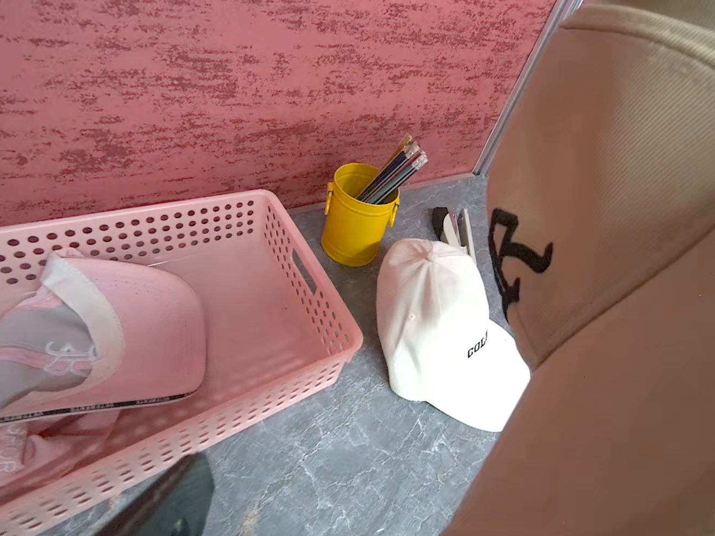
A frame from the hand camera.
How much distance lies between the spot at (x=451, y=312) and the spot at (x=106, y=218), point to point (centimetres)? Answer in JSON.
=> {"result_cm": 38.9}
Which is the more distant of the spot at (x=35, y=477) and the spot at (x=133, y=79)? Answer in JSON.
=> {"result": "spot at (x=133, y=79)"}
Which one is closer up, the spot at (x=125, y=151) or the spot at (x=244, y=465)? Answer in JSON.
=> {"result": "spot at (x=244, y=465)"}
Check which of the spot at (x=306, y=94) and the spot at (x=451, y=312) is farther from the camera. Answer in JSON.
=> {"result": "spot at (x=306, y=94)"}
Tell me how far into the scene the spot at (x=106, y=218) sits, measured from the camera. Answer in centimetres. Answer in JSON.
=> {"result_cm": 41.5}
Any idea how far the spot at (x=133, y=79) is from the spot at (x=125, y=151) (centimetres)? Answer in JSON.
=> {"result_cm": 8.3}
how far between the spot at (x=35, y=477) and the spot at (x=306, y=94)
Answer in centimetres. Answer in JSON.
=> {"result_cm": 46.8}
